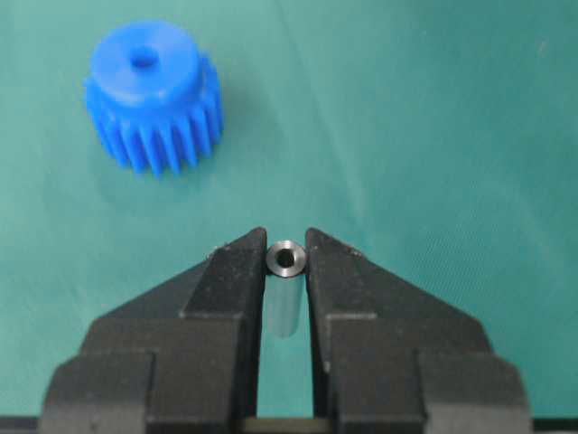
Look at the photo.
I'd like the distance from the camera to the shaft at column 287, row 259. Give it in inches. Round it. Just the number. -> 6
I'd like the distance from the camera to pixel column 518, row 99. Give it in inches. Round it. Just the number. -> 13
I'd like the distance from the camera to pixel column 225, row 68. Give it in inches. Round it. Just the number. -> 13
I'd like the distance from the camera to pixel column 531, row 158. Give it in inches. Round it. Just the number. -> 12
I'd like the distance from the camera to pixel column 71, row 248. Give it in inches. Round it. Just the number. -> 11
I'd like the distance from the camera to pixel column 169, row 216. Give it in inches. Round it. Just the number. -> 11
